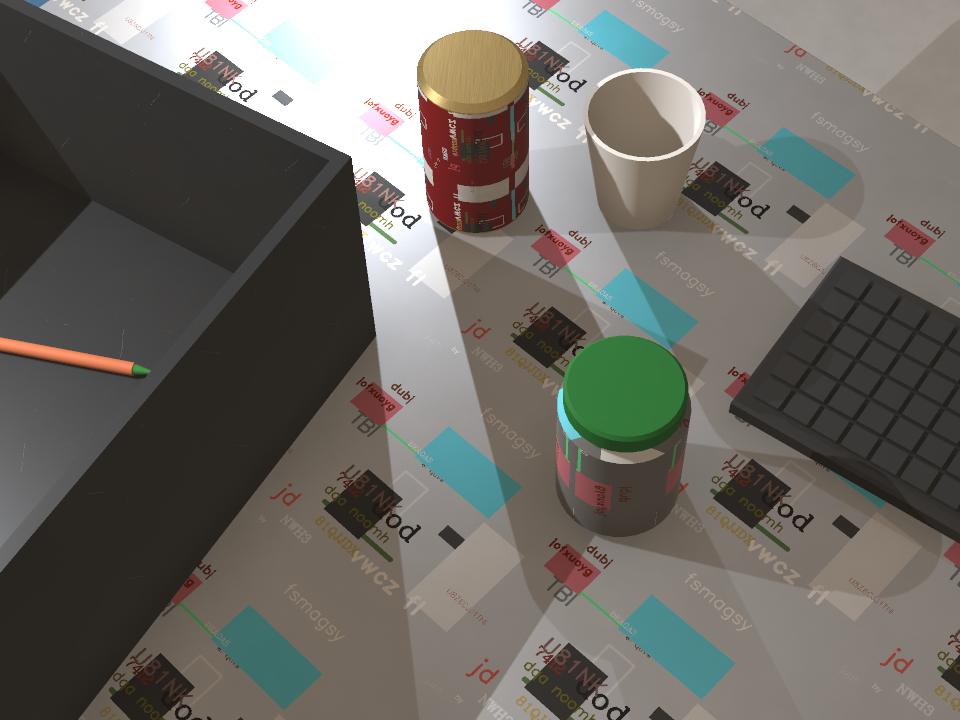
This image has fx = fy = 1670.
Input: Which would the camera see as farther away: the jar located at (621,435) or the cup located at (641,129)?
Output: the cup
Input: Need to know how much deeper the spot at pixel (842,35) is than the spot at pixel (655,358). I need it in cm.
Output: around 153.9cm
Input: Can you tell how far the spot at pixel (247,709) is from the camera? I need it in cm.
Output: around 89.5cm
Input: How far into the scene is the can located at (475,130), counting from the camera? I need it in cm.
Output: around 97.6cm
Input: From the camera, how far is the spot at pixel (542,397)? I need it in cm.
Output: around 99.7cm
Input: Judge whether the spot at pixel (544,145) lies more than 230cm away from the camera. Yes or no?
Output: no
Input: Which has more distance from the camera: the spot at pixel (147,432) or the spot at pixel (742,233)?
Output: the spot at pixel (742,233)
